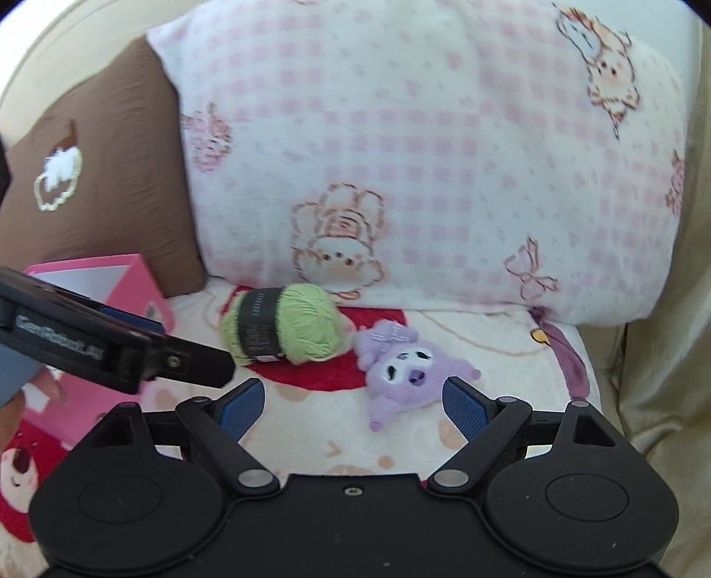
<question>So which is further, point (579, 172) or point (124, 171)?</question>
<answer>point (124, 171)</answer>
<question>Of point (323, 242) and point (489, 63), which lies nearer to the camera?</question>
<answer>point (489, 63)</answer>
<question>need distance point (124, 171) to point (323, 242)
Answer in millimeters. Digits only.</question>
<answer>268</answer>
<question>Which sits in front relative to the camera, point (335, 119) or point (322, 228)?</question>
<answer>point (335, 119)</answer>
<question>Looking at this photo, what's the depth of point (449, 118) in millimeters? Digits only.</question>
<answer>259</answer>
